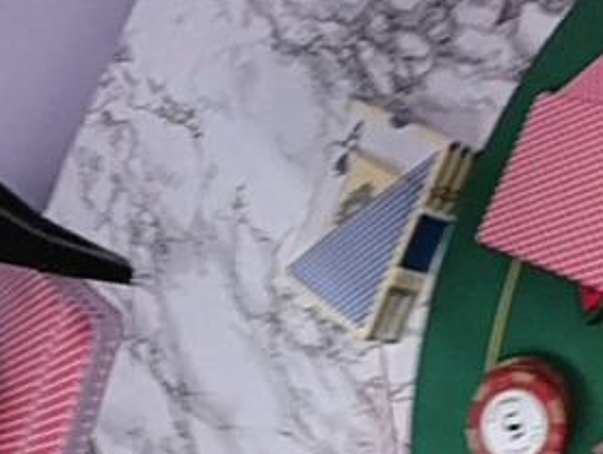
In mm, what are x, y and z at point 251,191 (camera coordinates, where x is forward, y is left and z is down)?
(417, 28, -20)

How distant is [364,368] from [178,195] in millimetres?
198

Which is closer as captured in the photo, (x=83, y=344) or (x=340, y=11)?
(x=83, y=344)

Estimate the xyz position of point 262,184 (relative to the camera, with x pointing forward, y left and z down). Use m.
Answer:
(0.410, 0.021, -0.023)

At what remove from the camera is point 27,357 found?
0.685 ft

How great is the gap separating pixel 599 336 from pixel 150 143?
1.175ft

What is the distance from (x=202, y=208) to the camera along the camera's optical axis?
451mm

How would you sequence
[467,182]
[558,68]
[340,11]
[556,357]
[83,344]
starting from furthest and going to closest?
[340,11] → [467,182] → [558,68] → [556,357] → [83,344]

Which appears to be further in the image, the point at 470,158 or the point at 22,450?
the point at 470,158

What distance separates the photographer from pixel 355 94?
368 mm

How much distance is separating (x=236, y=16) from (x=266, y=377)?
0.757 feet

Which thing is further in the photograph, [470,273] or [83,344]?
[470,273]

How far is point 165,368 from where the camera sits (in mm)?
453

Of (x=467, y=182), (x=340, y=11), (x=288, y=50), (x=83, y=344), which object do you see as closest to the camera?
(x=83, y=344)

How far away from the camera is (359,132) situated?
1.081ft

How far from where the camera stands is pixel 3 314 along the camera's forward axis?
231 millimetres

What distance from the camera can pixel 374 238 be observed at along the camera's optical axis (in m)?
0.311

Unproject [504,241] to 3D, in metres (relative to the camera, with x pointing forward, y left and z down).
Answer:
(0.267, -0.074, 0.005)

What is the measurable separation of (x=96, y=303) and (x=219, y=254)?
0.749 feet

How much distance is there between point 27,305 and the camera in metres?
0.216

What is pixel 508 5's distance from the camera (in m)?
0.306

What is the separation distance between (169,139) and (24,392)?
12.22 inches

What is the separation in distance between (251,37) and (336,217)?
0.167 metres
